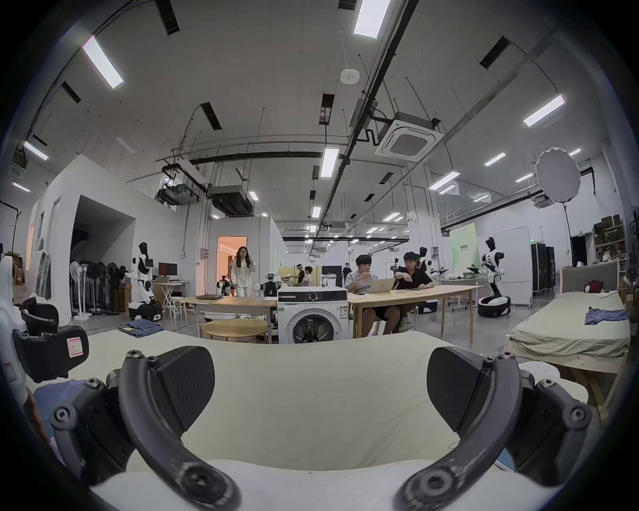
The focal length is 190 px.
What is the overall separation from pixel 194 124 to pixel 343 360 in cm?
658.7

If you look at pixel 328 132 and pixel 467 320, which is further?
pixel 328 132

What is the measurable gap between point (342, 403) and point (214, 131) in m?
6.677

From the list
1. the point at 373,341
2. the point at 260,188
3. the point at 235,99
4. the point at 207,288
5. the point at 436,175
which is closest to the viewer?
the point at 373,341

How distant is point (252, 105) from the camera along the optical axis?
372.7 centimetres

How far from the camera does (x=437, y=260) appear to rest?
588.8cm

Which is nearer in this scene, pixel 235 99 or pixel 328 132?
pixel 235 99

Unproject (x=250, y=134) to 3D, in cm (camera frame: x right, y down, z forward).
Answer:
(-215.0, -375.9, 485.2)

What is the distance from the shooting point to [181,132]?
3950mm

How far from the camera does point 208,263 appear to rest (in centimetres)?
595.6

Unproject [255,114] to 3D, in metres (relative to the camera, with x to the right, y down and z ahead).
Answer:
(-1.771, -3.899, 4.109)

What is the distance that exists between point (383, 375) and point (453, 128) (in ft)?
16.986

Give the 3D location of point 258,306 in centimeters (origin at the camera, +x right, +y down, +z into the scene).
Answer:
(-51.3, 42.7, 150.6)

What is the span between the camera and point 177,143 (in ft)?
14.391

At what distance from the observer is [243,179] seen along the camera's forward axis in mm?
7528

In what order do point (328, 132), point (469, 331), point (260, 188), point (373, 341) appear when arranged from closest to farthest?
1. point (373, 341)
2. point (469, 331)
3. point (328, 132)
4. point (260, 188)

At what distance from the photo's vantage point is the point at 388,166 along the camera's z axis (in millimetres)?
6768

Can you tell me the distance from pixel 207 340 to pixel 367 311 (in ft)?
5.413

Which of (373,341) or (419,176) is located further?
(419,176)

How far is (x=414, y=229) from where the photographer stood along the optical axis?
641.5 cm

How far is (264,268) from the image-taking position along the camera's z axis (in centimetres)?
628.4

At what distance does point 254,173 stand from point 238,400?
822.6 cm

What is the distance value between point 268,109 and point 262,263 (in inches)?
190.26
